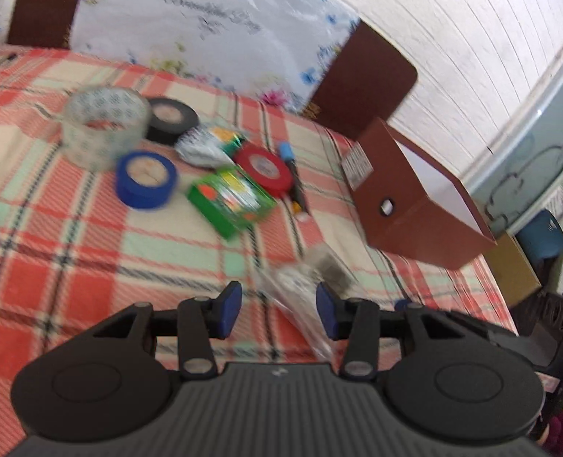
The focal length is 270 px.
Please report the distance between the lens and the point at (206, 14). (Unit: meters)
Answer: ~0.324 meters
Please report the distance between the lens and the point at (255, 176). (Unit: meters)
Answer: ~0.278 meters
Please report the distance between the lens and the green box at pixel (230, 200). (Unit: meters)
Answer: ~0.231 meters
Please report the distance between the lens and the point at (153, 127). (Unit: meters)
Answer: ~0.243 meters
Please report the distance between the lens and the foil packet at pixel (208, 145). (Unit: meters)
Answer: ~0.249 meters
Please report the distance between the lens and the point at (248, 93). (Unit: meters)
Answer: ~0.460 meters
